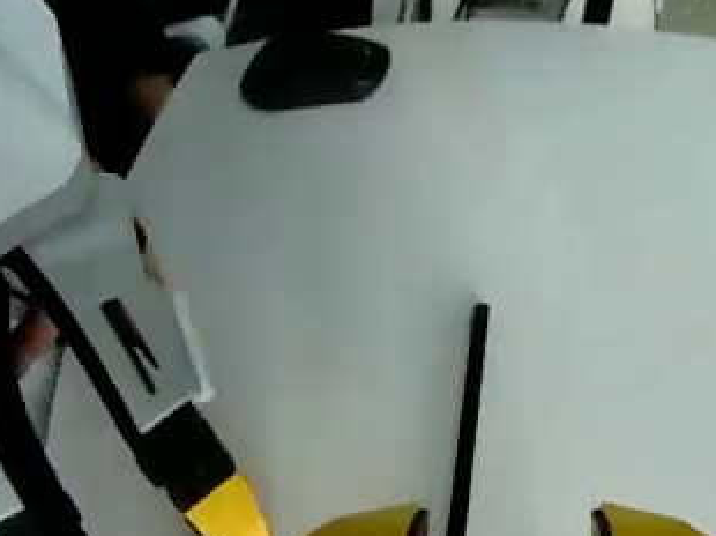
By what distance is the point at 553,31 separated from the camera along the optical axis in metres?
0.339

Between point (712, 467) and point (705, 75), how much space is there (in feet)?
1.028

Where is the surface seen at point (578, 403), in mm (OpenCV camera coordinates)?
(81, 52, 164)

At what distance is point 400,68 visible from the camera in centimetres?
31.8

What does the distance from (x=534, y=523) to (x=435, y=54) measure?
0.305 meters

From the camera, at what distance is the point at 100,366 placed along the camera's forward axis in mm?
115

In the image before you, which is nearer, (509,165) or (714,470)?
(714,470)

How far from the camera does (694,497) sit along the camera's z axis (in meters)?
0.132

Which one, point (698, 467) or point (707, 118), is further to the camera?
point (707, 118)

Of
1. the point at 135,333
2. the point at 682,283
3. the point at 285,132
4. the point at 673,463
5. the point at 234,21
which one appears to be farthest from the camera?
the point at 234,21

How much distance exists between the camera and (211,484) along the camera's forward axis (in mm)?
120

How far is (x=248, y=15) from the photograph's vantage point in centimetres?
100.1

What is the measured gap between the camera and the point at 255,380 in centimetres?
19.3

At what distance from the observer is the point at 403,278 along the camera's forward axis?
211mm

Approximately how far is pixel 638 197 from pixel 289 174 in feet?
0.615

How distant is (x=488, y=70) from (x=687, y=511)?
0.945 feet

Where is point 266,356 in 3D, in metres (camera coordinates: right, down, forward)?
(-0.039, 0.036, 0.198)

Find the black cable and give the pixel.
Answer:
(470, 396)
